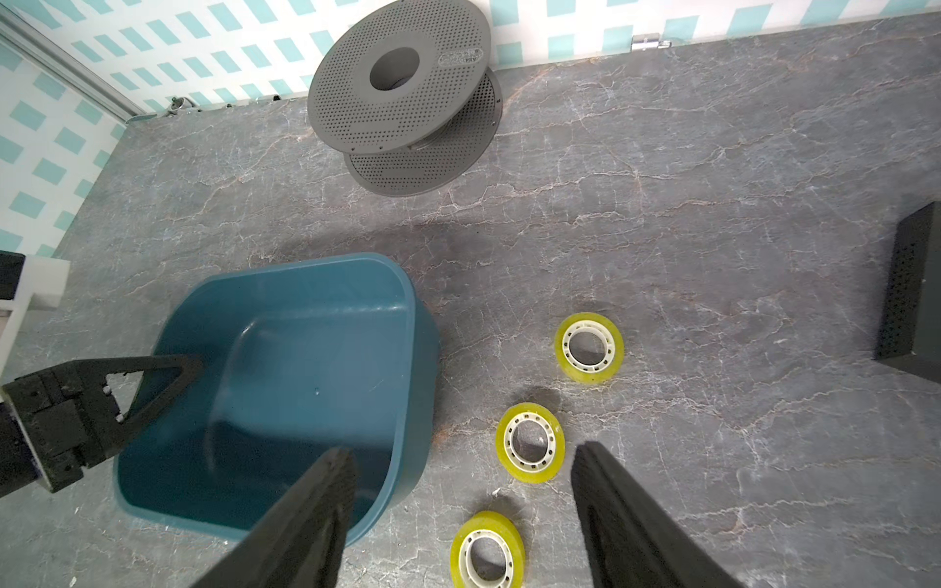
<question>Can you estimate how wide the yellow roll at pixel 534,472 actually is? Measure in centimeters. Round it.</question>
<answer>approximately 5 centimetres</answer>
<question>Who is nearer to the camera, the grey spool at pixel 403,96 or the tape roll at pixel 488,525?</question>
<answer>the tape roll</answer>
